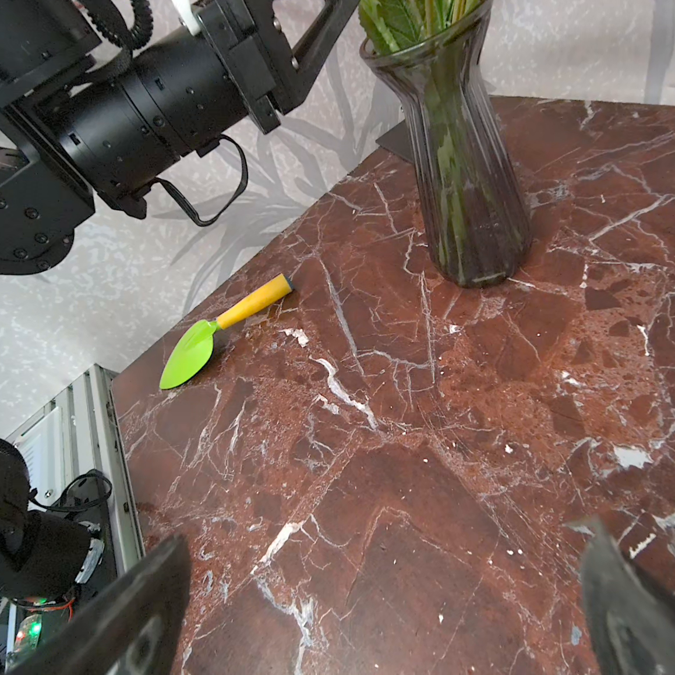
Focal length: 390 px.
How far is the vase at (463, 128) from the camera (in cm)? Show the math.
Physical size ≈ 20.3 cm
Edges: (432, 37), (513, 272)
Size in pixels = √((513 - 432)² + (272 - 37)²) = 249 px
Distance = focal length · physical size / size in pixels = 390 · 20.3 / 249 = 31.8 cm
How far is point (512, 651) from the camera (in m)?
0.227
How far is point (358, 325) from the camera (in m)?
0.436
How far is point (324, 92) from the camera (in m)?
0.652
